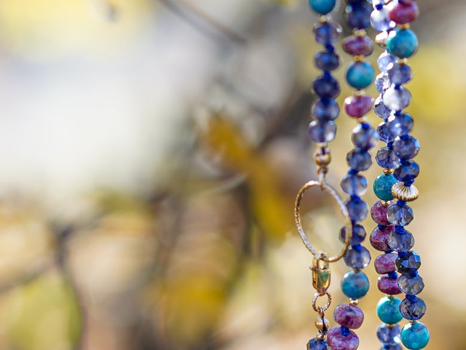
What is the true 3D distance from the spot at (364,140) to the gold filled ring clasp at (342,212), in m? Answer: Approx. 0.016 m.
How far off is the gold filled ring clasp at (342,212) from whoever took this picture, in m? Answer: Approx. 0.202 m.
Tell me the distance between the camera and the spot at (398,240). Measure in m. Answer: Approx. 0.210 m.
How far away from the viewer does the spot at (364,140) sit, in m? Answer: Approx. 0.207 m.
Depth to the spot at (359,272), please. Measure in m. Answer: Approx. 0.217 m.
Give me the direct distance from the spot at (398,240) to the spot at (359,272). Measure in m. Answer: Approx. 0.012 m.
